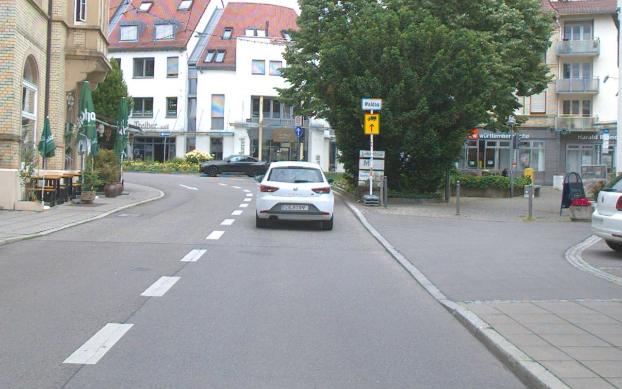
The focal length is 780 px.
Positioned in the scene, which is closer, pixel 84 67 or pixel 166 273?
pixel 166 273

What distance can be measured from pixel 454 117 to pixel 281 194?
10.1m

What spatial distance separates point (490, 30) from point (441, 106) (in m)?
16.3

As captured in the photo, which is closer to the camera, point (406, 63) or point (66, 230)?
point (66, 230)

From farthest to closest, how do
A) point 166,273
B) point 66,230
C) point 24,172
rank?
point 24,172
point 66,230
point 166,273

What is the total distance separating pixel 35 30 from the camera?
22187 mm

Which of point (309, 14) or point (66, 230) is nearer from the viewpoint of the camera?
point (66, 230)

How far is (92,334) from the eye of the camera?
676 centimetres

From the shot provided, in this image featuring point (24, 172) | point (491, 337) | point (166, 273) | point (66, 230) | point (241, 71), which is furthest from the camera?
point (241, 71)

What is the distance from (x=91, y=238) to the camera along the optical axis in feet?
47.9

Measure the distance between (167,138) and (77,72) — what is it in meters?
30.7

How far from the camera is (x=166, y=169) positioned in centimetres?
5583

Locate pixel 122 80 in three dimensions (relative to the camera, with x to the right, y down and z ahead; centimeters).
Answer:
(-1496, -858, 6127)

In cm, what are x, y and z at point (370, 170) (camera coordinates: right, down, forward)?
(197, -75, 2620)

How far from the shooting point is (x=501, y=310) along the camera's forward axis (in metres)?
8.29

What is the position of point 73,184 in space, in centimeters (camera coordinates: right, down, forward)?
(-732, -30, 2387)

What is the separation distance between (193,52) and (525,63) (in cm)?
3224

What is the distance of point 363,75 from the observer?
26.4 metres

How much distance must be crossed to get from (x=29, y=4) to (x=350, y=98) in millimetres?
10034

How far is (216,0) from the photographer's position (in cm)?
6989

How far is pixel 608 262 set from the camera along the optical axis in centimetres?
1254

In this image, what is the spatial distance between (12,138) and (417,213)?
36.0 ft

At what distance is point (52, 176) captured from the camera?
23230mm
